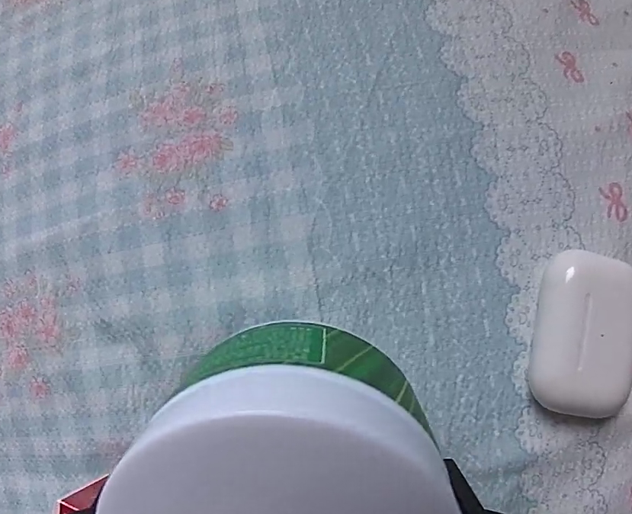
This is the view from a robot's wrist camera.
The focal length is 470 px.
Which one is closer up, the spot at pixel (242, 386) or the spot at pixel (182, 317)?
the spot at pixel (242, 386)

Does the green tub near (284, 513) lie farther from the camera than the spot at pixel (264, 267)? Yes or no?
no

Tell me which of the spot at pixel (535, 449) and the spot at pixel (285, 75) is more distant from the lens.
the spot at pixel (285, 75)

